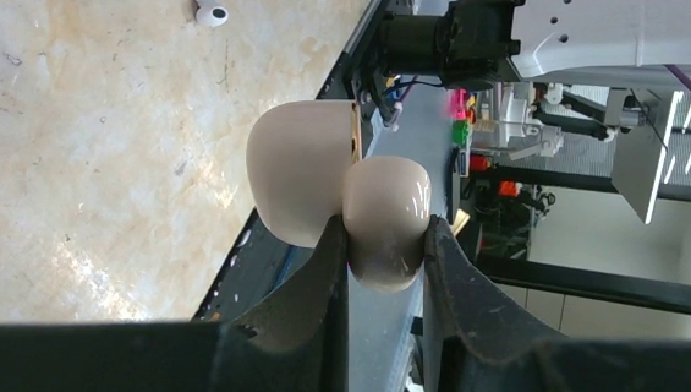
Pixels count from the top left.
The spot at 247,200 vs the spot at 459,97, which is nearer the lens?
[1] the spot at 247,200
[2] the spot at 459,97
=> [1]
How far is the spot at 197,308 to the spot at 459,97?
[1] 0.739 meters
[2] 0.479 meters
[3] 0.201 meters
[4] 0.310 meters
=> [1]
For the spot at 610,295 and the spot at 252,208, whose distance to the camera is larger?
[1] the spot at 252,208
[2] the spot at 610,295
=> [2]
is the spot at 197,308 behind the spot at 322,316 depth-wise
[1] No
[2] Yes
=> [2]
